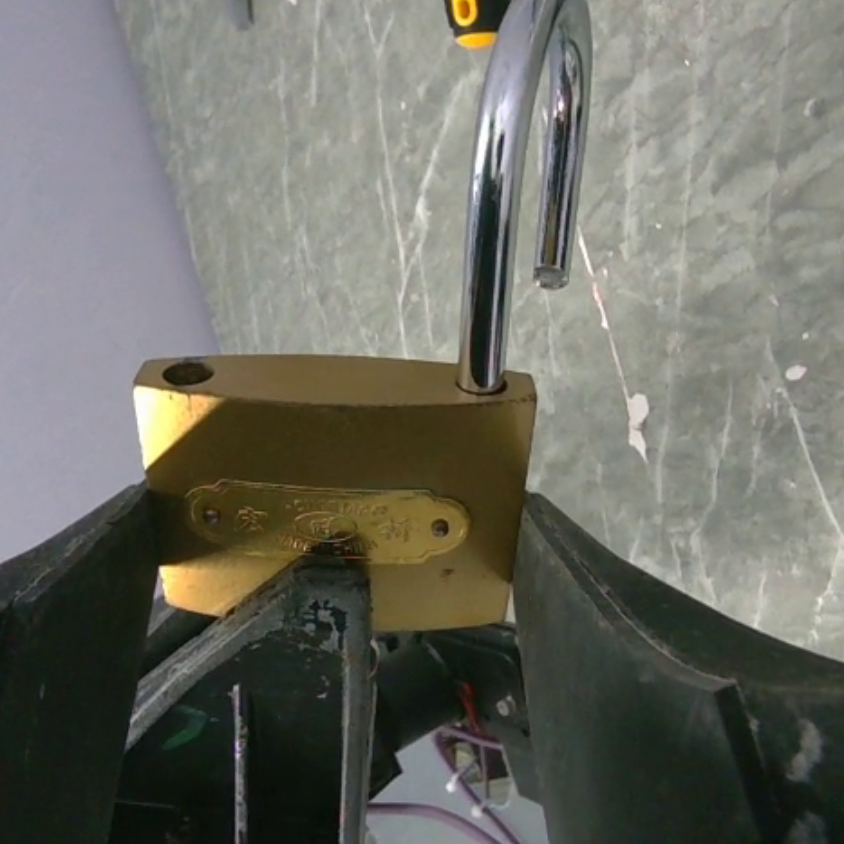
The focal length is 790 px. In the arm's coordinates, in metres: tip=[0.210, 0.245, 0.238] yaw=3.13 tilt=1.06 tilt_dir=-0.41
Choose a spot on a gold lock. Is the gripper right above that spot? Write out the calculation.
Gold lock: at (333, 456)
Going straight down, the gripper lands at: (336, 505)
Offset right in the picture ~ 0.011 m
Offset up in the picture ~ 0.019 m
Picture right, in the arm's axes = (cos(yaw), sin(yaw)) = (cos(3.13), sin(3.13)) = (-1.000, 0.012)
Picture up, in the arm's axes = (-sin(yaw), cos(yaw)) = (-0.012, -1.000)
Move = offset right * picture right + offset up * picture up = 0.011 * (-1.000, 0.012) + 0.019 * (-0.012, -1.000) = (-0.011, -0.019) m
Goal = tip + move = (0.210, 0.245) + (-0.011, -0.019) = (0.199, 0.226) m
Length of the move = sqrt((-0.011)**2 + (-0.019)**2) = 0.022 m
Lined up (within 0.02 m)? 0.022 >= 0.02, so no
